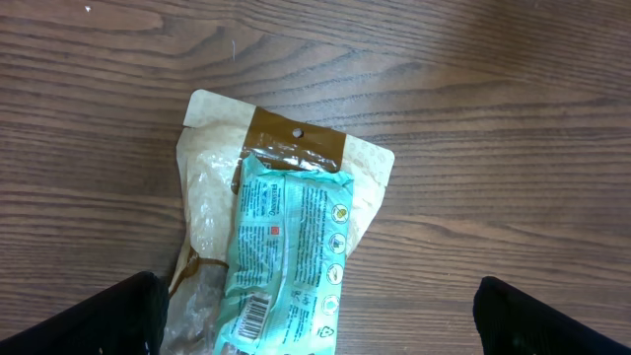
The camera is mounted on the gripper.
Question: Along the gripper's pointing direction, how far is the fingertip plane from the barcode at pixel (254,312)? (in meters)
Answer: 0.070

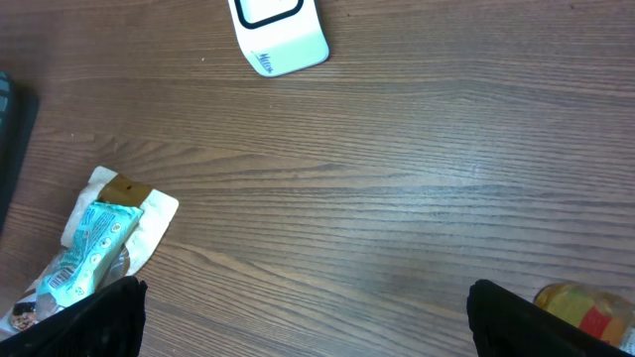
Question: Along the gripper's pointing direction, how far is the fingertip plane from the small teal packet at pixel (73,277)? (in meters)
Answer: 0.206

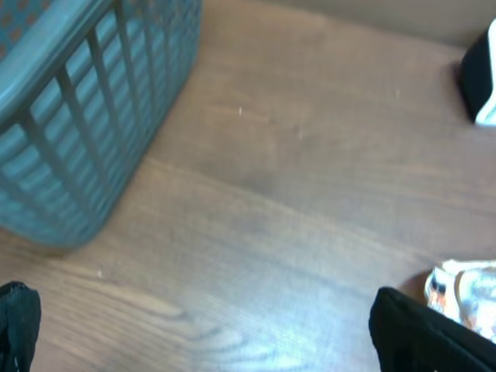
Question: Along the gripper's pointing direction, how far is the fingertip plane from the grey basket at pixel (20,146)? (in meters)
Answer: 0.132

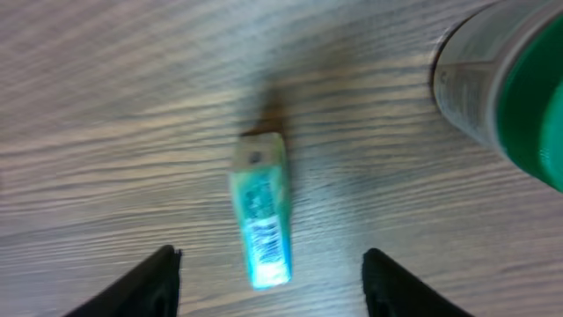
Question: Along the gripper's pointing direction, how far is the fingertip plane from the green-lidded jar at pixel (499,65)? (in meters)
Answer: 0.035

